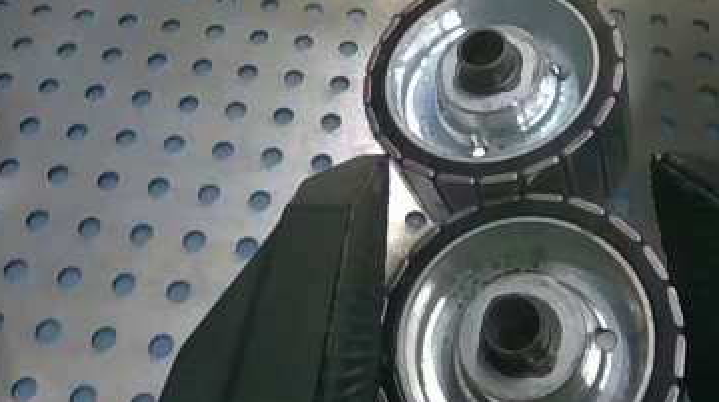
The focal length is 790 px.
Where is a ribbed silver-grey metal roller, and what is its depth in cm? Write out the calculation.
Position in the image: (497, 83)
Opposite edges: (364, 103), (623, 78)
Size in the image = √((623 − 364)² + (103 − 78)²) = 260 px
Real size ≈ 4.0 cm
Depth = focal length × real size ÷ size in the image = 790 × 4.0 ÷ 260 = 12.2 cm
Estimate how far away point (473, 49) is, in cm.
12.0
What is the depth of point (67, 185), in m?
0.226
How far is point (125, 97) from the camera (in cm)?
24.4
